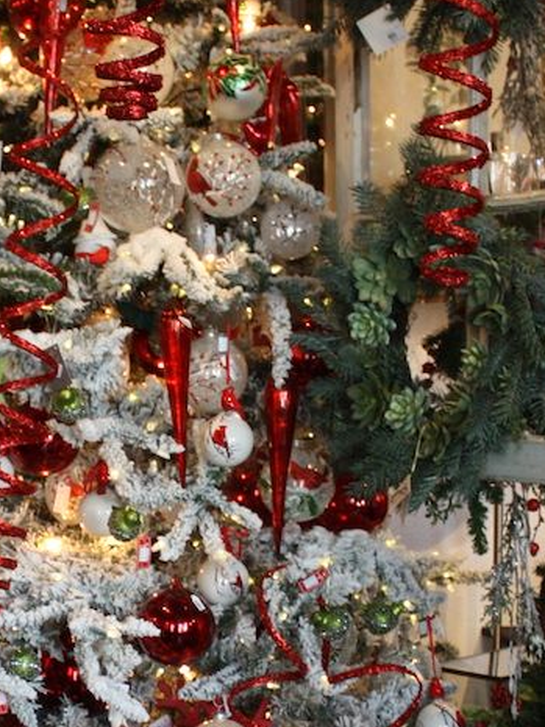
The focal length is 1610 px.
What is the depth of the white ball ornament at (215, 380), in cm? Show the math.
Edges: (211, 332), (211, 416)
Actual size ≈ 14.9 cm
Size in pixels = 416 - 332 = 84 px
Distance = focal length × actual size / size in pixels = 1610 × 14.9 / 84 = 285.6 cm
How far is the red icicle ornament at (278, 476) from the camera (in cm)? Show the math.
Edges: (279, 385), (279, 552)
Actual size ≈ 29.4 cm
Size in pixels = 552 - 385 = 167 px
Distance = focal length × actual size / size in pixels = 1610 × 29.4 / 167 = 283.4 cm
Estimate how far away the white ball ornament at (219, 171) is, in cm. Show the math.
Edges: (220, 133), (220, 221)
Actual size ≈ 15.5 cm
Size in pixels = 221 - 133 = 88 px
Distance = focal length × actual size / size in pixels = 1610 × 15.5 / 88 = 283.6 cm
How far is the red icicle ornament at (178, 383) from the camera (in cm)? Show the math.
Edges: (180, 304), (180, 483)
Actual size ≈ 30.6 cm
Size in pixels = 483 - 304 = 179 px
Distance = focal length × actual size / size in pixels = 1610 × 30.6 / 179 = 275.2 cm
